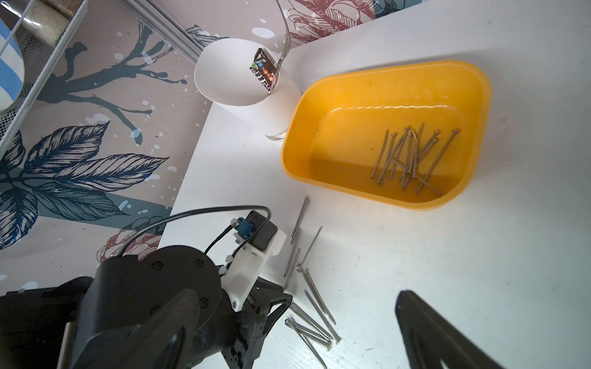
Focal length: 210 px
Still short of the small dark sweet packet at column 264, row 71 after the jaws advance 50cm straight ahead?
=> no
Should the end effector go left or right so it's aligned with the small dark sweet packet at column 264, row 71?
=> The small dark sweet packet at column 264, row 71? left.
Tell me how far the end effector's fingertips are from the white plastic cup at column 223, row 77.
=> Something like 0.378m.
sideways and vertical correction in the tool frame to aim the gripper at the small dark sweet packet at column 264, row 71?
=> Go 0.060m left and 0.087m up.
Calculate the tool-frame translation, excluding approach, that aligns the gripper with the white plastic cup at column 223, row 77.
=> Move the gripper 0.132m left and 0.080m up.
